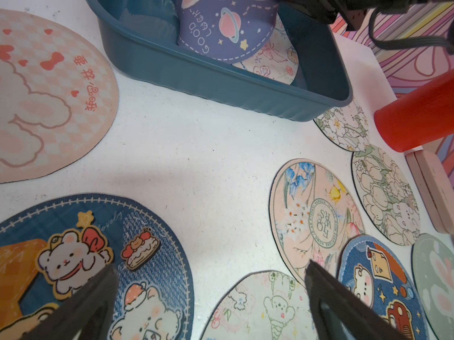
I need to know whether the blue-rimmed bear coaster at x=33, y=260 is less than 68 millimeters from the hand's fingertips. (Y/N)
N
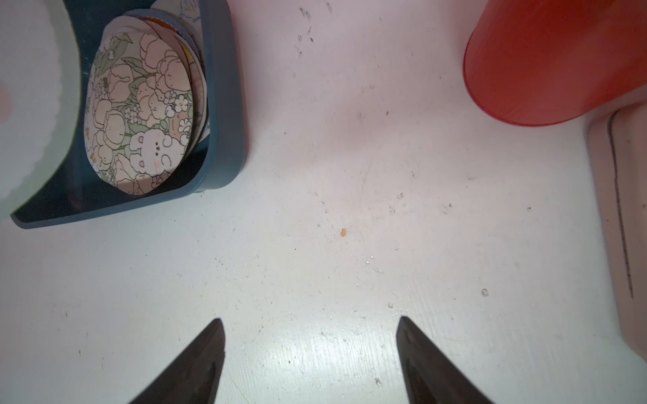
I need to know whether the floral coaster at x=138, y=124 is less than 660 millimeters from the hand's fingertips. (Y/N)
Y
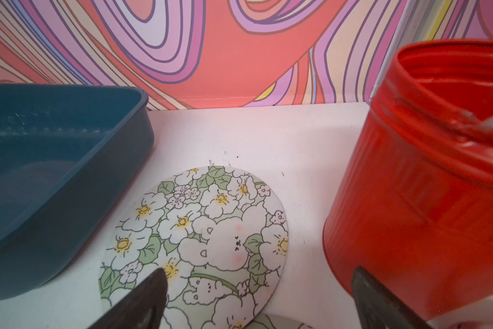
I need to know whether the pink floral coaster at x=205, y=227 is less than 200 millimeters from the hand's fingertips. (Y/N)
Y
